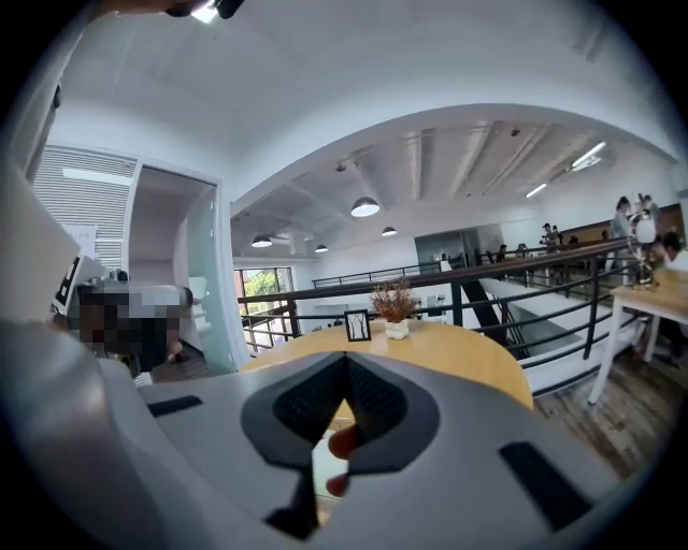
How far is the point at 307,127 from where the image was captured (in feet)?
3.778

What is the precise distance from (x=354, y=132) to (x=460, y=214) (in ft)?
17.172

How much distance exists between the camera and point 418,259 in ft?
17.426

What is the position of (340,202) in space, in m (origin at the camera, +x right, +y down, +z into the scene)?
(-0.119, -2.101, 4.615)

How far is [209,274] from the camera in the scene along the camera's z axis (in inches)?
56.32

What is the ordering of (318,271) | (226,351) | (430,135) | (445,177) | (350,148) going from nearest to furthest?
(350,148)
(226,351)
(430,135)
(445,177)
(318,271)

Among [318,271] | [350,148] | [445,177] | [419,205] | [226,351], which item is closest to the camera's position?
[350,148]

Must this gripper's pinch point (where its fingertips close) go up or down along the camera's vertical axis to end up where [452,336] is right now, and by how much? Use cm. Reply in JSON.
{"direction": "down", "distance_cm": 21.2}

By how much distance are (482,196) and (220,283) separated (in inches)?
273.40

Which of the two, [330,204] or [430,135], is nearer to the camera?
[430,135]

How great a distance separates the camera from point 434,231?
4920 millimetres

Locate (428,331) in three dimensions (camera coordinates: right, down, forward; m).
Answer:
(0.389, 0.273, 0.673)

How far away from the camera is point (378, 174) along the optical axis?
3.671 m

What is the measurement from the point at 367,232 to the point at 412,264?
1976 millimetres

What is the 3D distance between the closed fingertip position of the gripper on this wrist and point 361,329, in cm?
64.5

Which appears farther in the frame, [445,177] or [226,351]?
[445,177]

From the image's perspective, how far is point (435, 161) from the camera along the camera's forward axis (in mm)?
3139

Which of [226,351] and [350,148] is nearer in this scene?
[350,148]

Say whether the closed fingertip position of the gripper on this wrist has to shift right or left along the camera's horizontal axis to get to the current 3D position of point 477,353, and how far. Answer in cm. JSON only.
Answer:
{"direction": "right", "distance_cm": 44.7}

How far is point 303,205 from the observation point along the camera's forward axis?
4.301 m

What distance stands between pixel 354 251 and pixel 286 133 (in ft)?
16.224

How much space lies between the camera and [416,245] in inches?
209.83

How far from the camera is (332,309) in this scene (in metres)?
5.760

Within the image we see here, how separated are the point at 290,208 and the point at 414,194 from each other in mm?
3891

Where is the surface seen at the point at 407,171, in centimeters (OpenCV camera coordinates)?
(163.6, -259.9, 359.5)

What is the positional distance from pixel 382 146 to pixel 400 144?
38.4 cm

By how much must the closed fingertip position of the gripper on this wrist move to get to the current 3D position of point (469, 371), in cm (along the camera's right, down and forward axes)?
(36.0, 22.7, 24.0)
